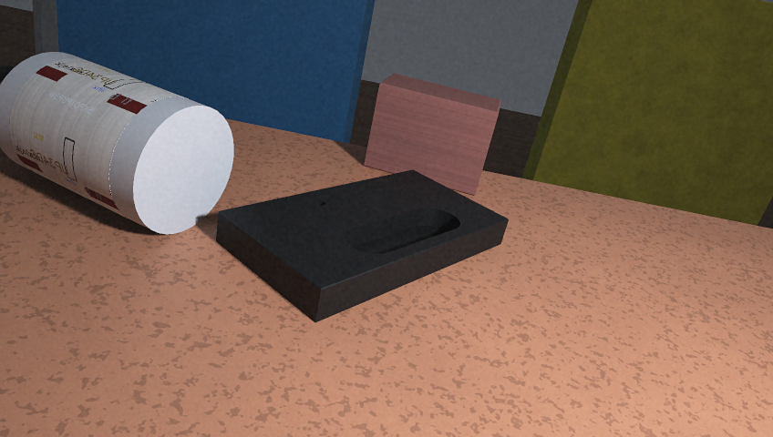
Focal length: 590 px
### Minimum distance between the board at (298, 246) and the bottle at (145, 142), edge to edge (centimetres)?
approx. 1.8 centimeters

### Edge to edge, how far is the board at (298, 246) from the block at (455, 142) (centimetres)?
approx. 2.6 centimeters

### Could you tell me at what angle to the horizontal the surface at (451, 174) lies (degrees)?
approx. 90°

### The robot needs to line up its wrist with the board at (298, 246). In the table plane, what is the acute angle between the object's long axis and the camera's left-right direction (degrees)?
approx. 46°

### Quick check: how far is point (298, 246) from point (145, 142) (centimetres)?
approx. 8.2 centimeters

